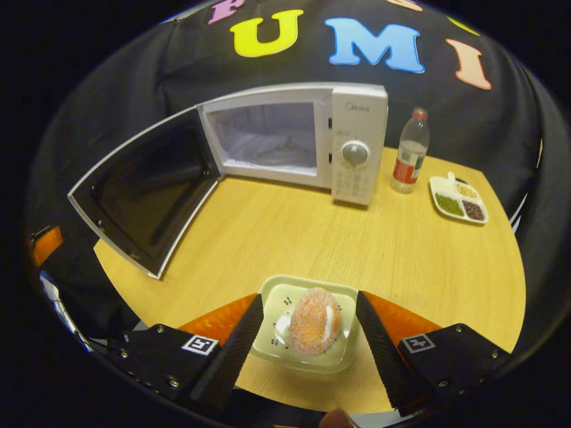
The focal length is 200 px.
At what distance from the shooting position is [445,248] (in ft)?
0.81

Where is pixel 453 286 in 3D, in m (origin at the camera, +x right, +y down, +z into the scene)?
(0.260, 0.132, 0.191)

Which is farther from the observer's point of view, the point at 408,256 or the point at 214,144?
the point at 214,144

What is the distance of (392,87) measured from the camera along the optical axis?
43.3 cm

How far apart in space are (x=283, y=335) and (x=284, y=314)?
37 millimetres

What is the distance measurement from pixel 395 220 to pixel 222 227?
351 millimetres

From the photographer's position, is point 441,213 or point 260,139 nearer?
point 441,213

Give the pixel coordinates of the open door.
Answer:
(147, 190)

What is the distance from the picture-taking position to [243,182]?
502 millimetres

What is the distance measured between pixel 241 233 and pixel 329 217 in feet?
0.58

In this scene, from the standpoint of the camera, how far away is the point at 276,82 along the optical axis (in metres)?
0.58

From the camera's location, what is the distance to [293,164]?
437 mm

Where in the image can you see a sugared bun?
[313, 321]

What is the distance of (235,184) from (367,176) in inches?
13.41

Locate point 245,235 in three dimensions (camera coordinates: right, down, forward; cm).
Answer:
(-7.7, 4.7, 36.1)

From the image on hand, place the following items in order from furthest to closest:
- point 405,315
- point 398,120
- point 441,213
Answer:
1. point 398,120
2. point 441,213
3. point 405,315

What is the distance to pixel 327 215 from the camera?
0.37 m

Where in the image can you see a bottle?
[410, 151]

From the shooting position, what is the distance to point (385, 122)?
8.80 inches

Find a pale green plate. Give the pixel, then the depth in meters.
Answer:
(306, 285), 0.258 meters

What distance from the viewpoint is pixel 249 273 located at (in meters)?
0.30
